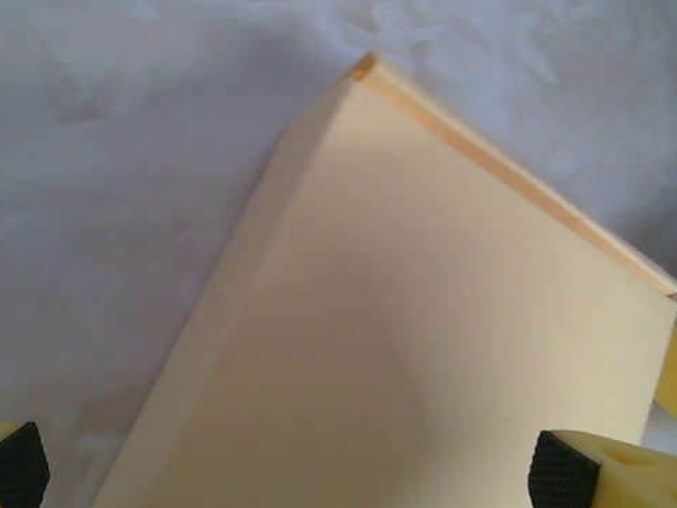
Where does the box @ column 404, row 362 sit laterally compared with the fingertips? Close to 0.023 metres to the right.
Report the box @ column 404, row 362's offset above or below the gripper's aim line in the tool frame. Nudge it 0.005 metres up.
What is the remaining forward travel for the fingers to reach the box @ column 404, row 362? 0.019 metres forward.
